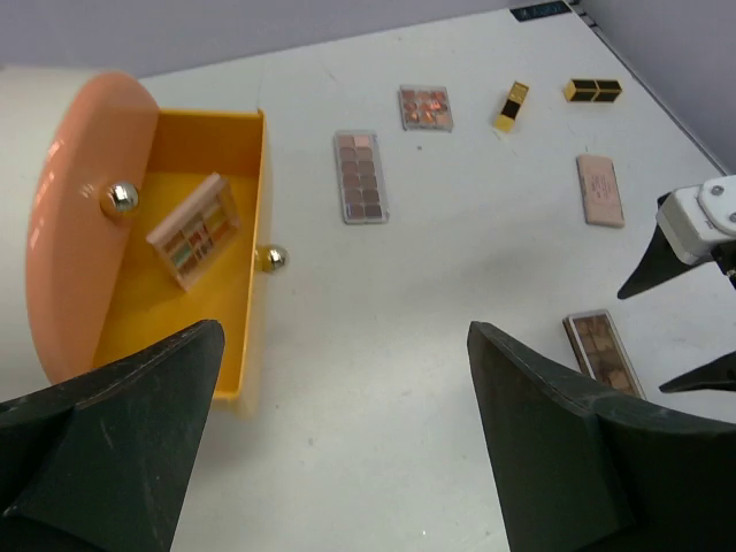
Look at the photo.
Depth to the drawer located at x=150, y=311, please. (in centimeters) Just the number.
34.6
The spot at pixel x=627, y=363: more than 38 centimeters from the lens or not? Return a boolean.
True
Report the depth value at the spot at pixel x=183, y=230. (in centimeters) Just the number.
31.5
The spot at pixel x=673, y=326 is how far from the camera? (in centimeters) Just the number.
50.7
